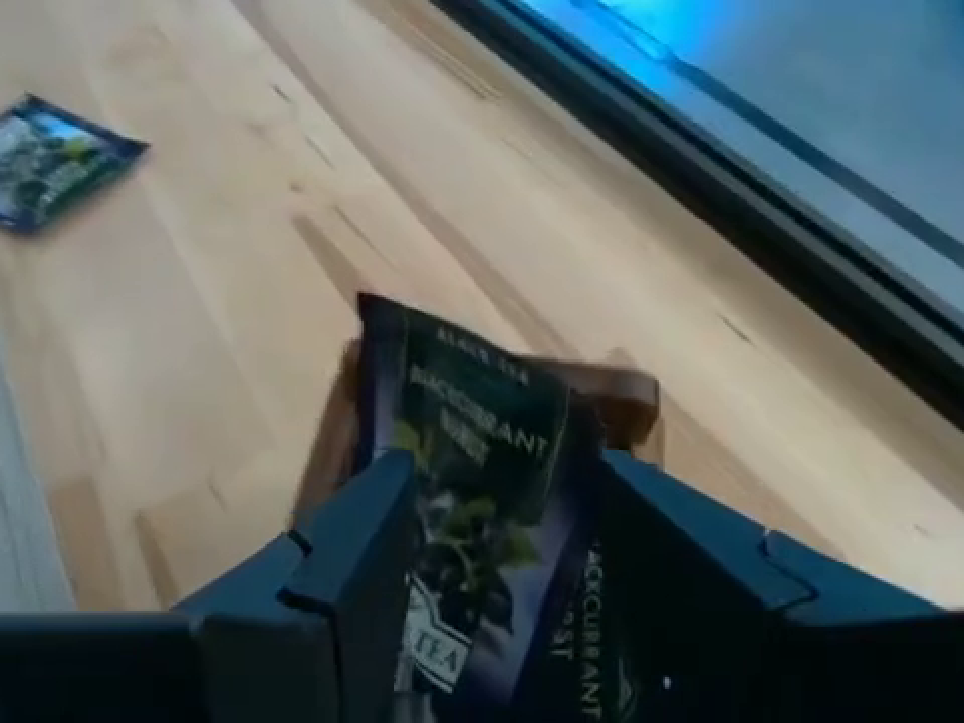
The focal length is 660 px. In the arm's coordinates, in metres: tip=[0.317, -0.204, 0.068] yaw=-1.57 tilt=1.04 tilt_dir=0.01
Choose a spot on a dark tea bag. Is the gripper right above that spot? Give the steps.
Dark tea bag: at (472, 483)
Where the gripper would land: (512, 513)
Gap right in the image ~ -0.007 m
Gap up in the image ~ 0.007 m
Image right, in the arm's axes = (cos(yaw), sin(yaw)) = (cos(-1.57), sin(-1.57)) = (0.001, -1.000)
Image up, in the arm's axes = (-sin(yaw), cos(yaw)) = (1.000, 0.001)
Move = gap right * image right + gap up * image up = -0.007 * (0.001, -1.000) + 0.007 * (1.000, 0.001) = (0.007, 0.007) m
New position = tip + move = (0.317, -0.204) + (0.007, 0.007) = (0.324, -0.197) m
Length of the move = sqrt(0.007**2 + 0.007**2) = 0.010 m
Lined up (within 0.02 m)? 0.010 < 0.02, so yes
